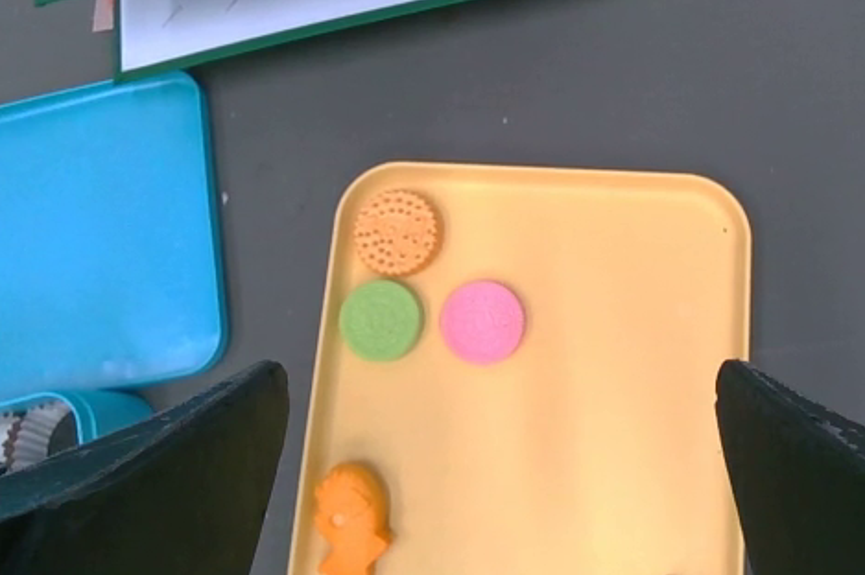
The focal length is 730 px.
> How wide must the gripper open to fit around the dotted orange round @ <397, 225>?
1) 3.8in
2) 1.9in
2
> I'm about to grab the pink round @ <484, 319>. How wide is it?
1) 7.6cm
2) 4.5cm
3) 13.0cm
2
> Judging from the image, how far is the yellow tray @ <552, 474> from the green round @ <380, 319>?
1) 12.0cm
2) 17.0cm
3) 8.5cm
1
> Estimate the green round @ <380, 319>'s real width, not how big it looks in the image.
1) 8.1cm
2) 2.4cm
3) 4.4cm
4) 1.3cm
3
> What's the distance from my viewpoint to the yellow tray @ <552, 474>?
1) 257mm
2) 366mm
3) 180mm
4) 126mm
2
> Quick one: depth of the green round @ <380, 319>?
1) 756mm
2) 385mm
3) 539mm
2
